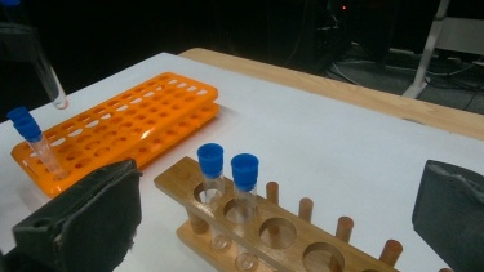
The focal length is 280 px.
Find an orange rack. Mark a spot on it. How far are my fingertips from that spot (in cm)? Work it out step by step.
Where the fingertips would meet: at (269, 170), depth ≈ 11.2 cm
Orange rack: at (129, 121), depth ≈ 35.7 cm
Ahead = object depth - fingertip depth = 35.7 - 11.2 = 24.5 cm
Right of the fingertips ≈ -15.9 cm
Down from the fingertips ≈ -4.8 cm
Distance = √(ahead² + right² + down²) = √(24.5² + (-15.9)² + (-4.8)²) = 29.6 cm
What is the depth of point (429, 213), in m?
0.079
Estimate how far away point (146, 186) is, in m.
0.334
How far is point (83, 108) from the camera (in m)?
0.496
